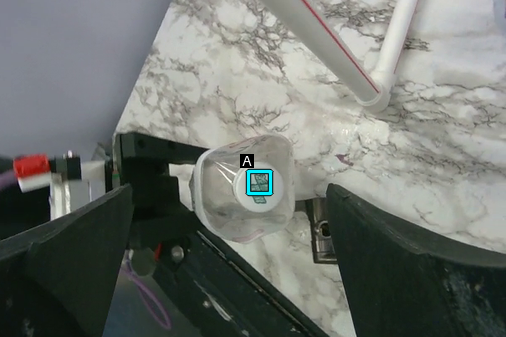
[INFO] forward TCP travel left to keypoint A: 3.0 centimetres
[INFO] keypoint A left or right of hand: Right
